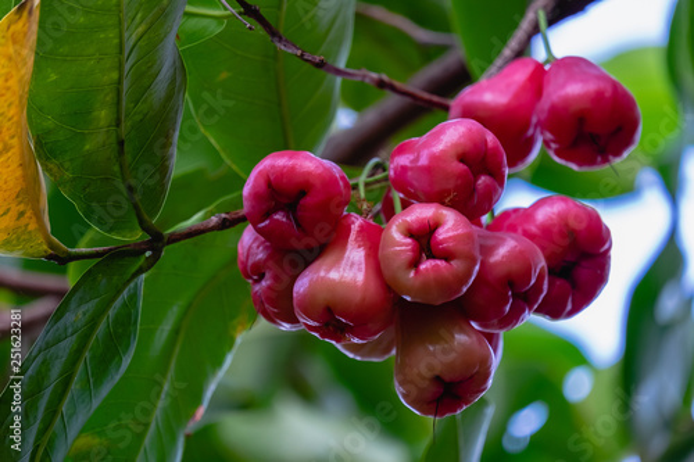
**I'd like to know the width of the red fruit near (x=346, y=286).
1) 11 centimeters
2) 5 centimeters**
2) 5 centimeters

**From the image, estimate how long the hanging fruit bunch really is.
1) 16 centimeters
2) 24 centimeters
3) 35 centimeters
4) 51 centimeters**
1) 16 centimeters

